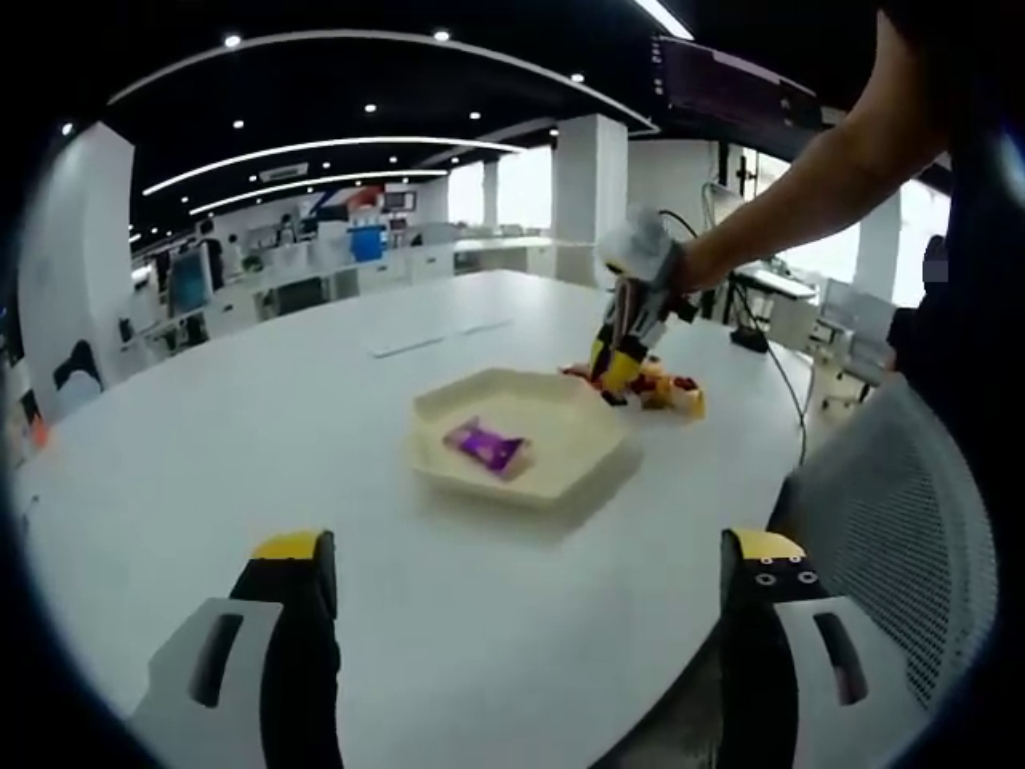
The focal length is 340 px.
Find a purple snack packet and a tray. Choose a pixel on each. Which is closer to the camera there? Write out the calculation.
Purple snack packet: at (503, 455), depth: about 29.5 cm
Tray: at (553, 409), depth: about 39.1 cm
Comparison: 29.5 < 39.1
Closer to the camera: purple snack packet
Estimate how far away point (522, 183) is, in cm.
496.1
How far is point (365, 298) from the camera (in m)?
0.988
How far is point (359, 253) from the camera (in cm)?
219.5
